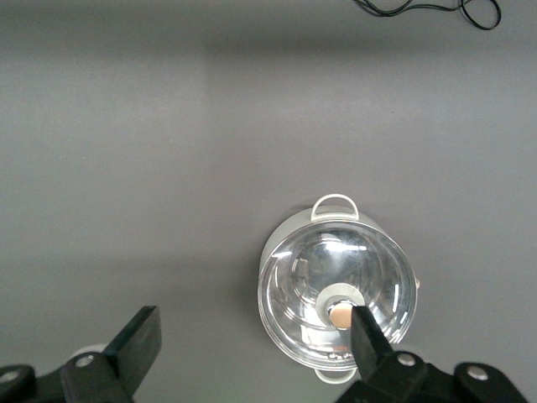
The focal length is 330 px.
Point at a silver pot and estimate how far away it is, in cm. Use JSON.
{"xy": [329, 260], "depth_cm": 58.7}
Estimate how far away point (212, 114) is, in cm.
58.8
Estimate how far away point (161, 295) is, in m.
0.638
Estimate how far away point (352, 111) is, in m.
0.581
